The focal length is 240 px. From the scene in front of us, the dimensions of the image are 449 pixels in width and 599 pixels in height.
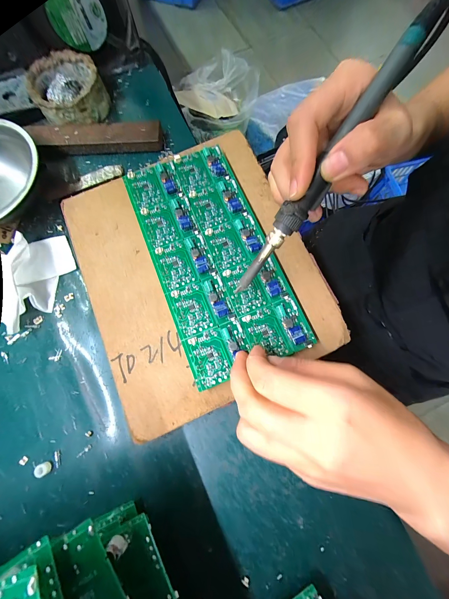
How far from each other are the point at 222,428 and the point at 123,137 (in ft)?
1.10

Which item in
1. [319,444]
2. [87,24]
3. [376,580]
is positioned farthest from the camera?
[87,24]

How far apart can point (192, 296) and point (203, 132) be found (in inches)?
19.97

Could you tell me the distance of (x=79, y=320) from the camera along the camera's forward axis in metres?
0.24

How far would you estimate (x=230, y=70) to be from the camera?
0.60 meters

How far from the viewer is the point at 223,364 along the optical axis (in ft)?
0.65

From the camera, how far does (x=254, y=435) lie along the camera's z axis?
14.0cm

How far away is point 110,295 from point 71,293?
5.4cm

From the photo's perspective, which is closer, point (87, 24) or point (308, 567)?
point (308, 567)

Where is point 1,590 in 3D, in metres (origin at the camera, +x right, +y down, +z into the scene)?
(-0.095, 0.124, 0.100)

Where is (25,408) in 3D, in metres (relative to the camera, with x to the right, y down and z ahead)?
(-0.187, 0.103, 0.222)

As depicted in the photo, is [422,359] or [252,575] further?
[422,359]

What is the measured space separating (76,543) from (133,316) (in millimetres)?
151

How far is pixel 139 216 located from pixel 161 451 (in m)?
0.22

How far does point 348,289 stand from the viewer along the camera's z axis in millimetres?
355

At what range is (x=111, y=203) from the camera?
254 mm

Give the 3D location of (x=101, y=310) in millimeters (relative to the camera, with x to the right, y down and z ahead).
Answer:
(-118, 11, 228)

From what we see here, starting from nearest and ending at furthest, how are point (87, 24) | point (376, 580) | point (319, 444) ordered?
1. point (319, 444)
2. point (376, 580)
3. point (87, 24)

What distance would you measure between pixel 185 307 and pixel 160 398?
0.08 meters

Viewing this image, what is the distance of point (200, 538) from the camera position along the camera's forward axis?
7.69 inches

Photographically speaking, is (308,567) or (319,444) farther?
(308,567)

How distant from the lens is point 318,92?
13.9 centimetres

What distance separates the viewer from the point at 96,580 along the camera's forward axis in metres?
0.13
